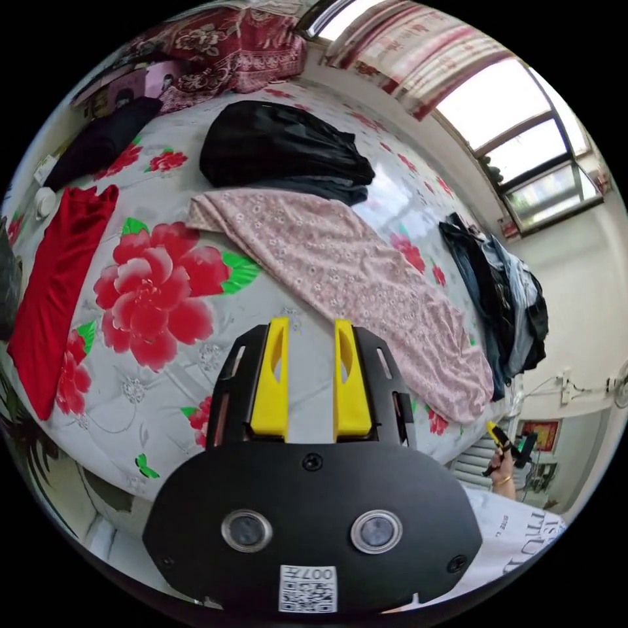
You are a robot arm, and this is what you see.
[request] Say the depth of the spot at pixel 275,188.
[reply] Roughly 0.277 metres.
[request] Need depth of the spot at pixel 218,271 from the camera.
[reply] Roughly 0.210 metres.
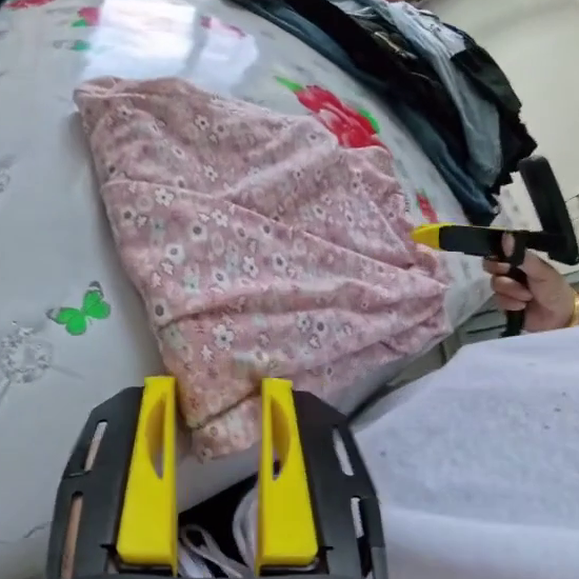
[request] Say the depth of the spot at pixel 55,459.
[reply] Roughly 0.081 metres.
[request] Need depth of the spot at pixel 2,363 from the camera.
[reply] Roughly 0.081 metres.
